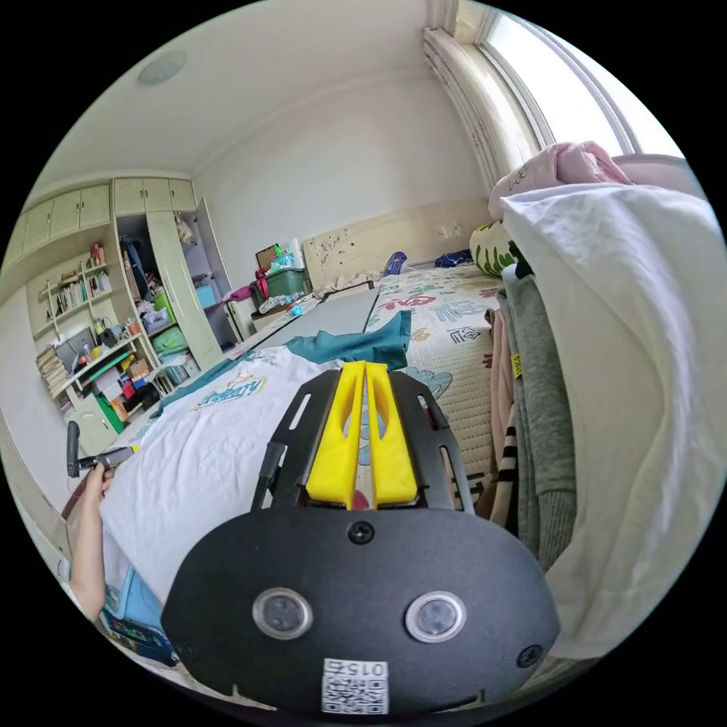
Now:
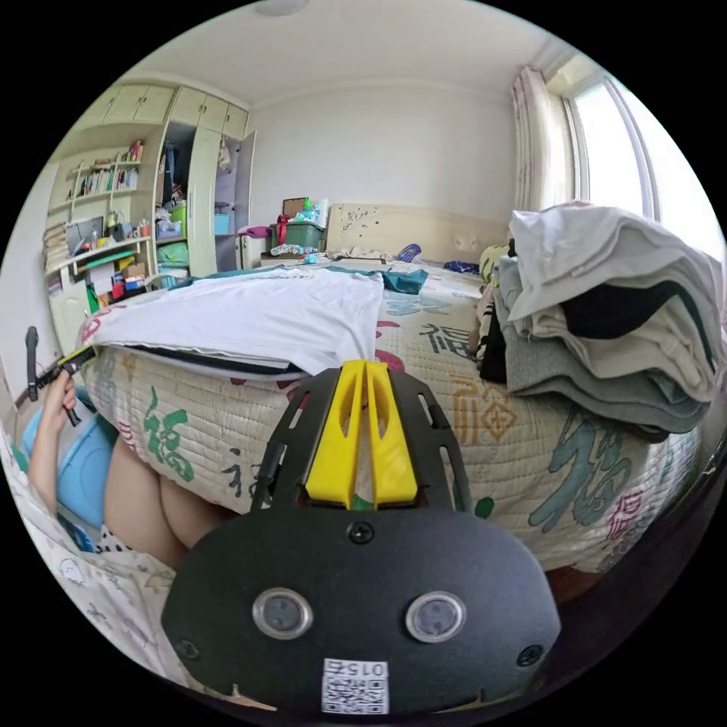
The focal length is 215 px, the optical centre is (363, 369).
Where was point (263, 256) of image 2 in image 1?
[254, 316]
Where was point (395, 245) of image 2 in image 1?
[379, 260]
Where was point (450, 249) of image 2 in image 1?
[435, 243]
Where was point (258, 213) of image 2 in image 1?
[236, 275]
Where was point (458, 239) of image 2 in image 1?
[440, 230]
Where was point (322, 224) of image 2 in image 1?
[300, 265]
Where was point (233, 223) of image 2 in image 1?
[217, 290]
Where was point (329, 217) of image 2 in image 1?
[304, 256]
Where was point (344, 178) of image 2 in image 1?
[304, 211]
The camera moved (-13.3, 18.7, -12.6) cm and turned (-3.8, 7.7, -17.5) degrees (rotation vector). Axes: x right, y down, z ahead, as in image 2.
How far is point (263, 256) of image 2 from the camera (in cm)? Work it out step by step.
Match in image 1: (254, 316)
Lens distortion: too large to triangulate
Depth ≈ 228.1 cm
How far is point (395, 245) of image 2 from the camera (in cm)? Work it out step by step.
Match in image 1: (379, 260)
Lens distortion: too large to triangulate
Depth ≈ 246.0 cm
